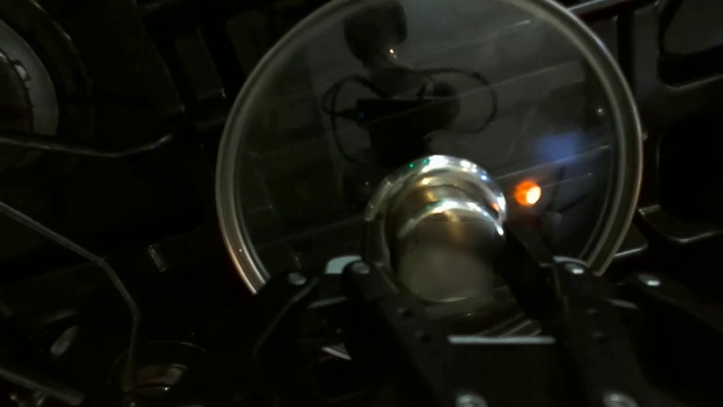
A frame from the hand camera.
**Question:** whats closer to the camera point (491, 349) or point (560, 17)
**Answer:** Point (491, 349).

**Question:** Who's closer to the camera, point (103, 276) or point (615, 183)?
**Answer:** Point (615, 183).

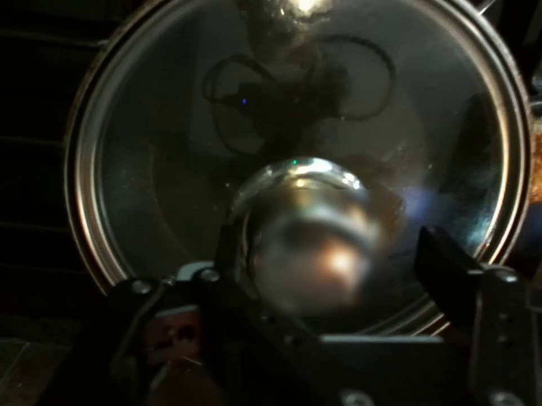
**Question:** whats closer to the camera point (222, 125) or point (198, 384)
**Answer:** Point (222, 125).

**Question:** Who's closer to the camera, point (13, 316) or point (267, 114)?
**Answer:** Point (267, 114).

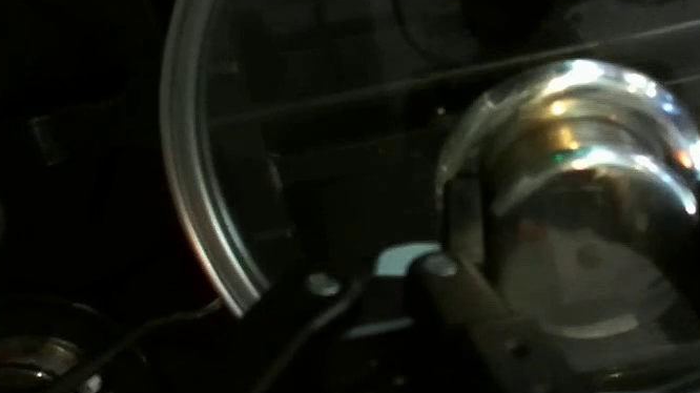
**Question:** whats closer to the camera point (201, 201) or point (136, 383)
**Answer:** Point (201, 201).

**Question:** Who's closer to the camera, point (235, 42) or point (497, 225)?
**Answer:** Point (497, 225).

